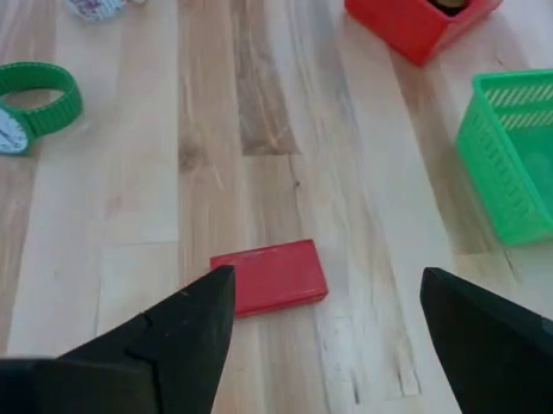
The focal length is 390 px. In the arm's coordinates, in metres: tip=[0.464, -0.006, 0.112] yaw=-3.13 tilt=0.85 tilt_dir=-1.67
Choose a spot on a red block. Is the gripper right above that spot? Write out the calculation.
Red block: at (281, 282)
Where the gripper would land: (286, 350)
Error right in the picture ~ -0.005 m
Error up in the picture ~ 0.034 m
Picture right, in the arm's axes = (cos(yaw), sin(yaw)) = (cos(-3.13), sin(-3.13)) = (-1.000, -0.012)
Picture up, in the arm's axes = (-sin(yaw), cos(yaw)) = (0.012, -1.000)
Move = error right * picture right + error up * picture up = -0.005 * (-1.000, -0.012) + 0.034 * (0.012, -1.000) = (0.005, -0.034) m
Target = tip + move = (0.464, -0.006) + (0.005, -0.034) = (0.469, -0.040) m
Distance to move = sqrt(0.005**2 + (-0.034)**2) = 0.034 m
Lined up (within 0.02 m)? 0.034 >= 0.02, so no
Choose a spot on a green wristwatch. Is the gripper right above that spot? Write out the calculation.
Green wristwatch: at (4, 127)
Where the gripper would land: (286, 350)
Error right in the picture ~ -0.175 m
Error up in the picture ~ 0.120 m
Picture right, in the arm's axes = (cos(yaw), sin(yaw)) = (cos(-3.13), sin(-3.13)) = (-1.000, -0.012)
Picture up, in the arm's axes = (-sin(yaw), cos(yaw)) = (0.012, -1.000)
Move = error right * picture right + error up * picture up = -0.175 * (-1.000, -0.012) + 0.120 * (0.012, -1.000) = (0.176, -0.118) m
Target = tip + move = (0.464, -0.006) + (0.176, -0.118) = (0.640, -0.124) m
Distance to move = sqrt(0.176**2 + (-0.118)**2) = 0.212 m
Lined up (within 0.02 m)? 0.212 >= 0.02, so no
